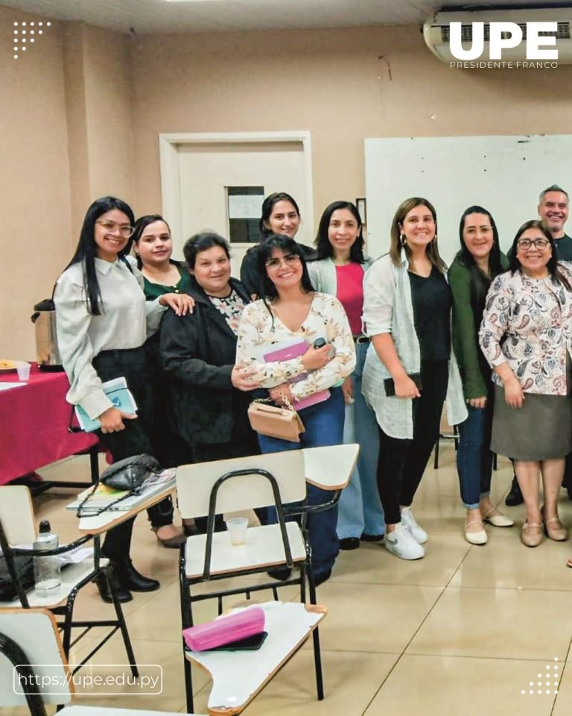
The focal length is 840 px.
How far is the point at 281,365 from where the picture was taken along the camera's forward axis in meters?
3.15

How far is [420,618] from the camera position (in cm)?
302

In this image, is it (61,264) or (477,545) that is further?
(61,264)

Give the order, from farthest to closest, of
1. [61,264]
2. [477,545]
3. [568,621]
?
[61,264]
[477,545]
[568,621]

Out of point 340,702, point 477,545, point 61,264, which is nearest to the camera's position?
point 340,702

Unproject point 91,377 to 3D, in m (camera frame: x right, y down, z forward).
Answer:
(-0.71, 0.07, 3.05)

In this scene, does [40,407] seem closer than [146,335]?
No

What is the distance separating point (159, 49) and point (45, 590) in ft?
14.5

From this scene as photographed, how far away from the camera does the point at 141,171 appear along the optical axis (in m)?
6.00

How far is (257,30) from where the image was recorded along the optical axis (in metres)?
5.70

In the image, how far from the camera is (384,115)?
5.64m

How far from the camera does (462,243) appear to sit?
3697mm

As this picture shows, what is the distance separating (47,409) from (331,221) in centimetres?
176

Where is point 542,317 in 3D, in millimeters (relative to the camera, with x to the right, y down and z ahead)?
(1066, -169, 3504)

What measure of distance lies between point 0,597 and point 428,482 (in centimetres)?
282

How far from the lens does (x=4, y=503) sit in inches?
91.7

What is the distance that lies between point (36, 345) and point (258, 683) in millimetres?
3441

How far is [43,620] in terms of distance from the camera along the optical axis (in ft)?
5.38

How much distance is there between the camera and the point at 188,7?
507 cm

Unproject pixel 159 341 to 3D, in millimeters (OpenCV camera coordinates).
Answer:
(-507, -64, 3387)

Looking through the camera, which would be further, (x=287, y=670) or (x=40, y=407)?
(x=40, y=407)

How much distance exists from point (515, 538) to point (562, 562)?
0.33m

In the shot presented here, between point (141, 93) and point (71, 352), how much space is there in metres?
3.42
